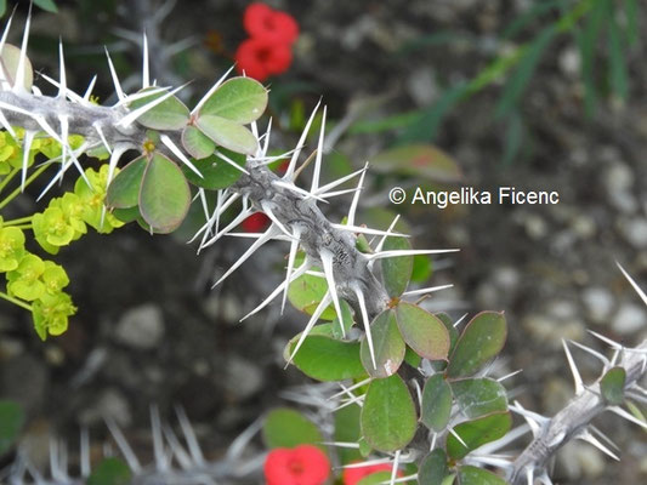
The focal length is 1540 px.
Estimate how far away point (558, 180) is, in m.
0.69
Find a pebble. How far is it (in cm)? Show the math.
Location: (141, 327)
Opposite edges: (117, 338), (163, 318)
Size in pixels = sqrt((163 - 117)^2 + (338 - 318)^2) = 50 px
Actual size: about 2.0 cm
Distance from the camera = focal length * actual size / size in pixels = 1540 * 2.0 / 50 = 61.6 cm
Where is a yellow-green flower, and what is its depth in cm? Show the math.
Location: (52, 314)
Opposite edges: (38, 334), (67, 295)
Size in pixels = sqrt((67 - 38)^2 + (334 - 295)^2) = 49 px
Actual size: about 1.1 cm
Distance from the camera = focal length * actual size / size in pixels = 1540 * 1.1 / 49 = 34.6 cm
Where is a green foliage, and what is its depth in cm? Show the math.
Location: (389, 415)
Opposite edges: (387, 451), (389, 377)
Size in pixels = sqrt((389 - 387)^2 + (451 - 377)^2) = 74 px
Actual size: about 1.7 cm
Distance from the camera = focal length * actual size / size in pixels = 1540 * 1.7 / 74 = 35.4 cm
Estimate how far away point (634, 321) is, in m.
0.65
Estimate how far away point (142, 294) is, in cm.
61.3
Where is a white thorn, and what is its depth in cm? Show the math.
Location: (407, 254)
Opposite edges: (367, 256), (459, 250)
Size in pixels = sqrt((459 - 367)^2 + (256 - 250)^2) = 92 px
Actual size: about 2.1 cm
Distance from the camera = focal length * actual size / size in pixels = 1540 * 2.1 / 92 = 35.2 cm
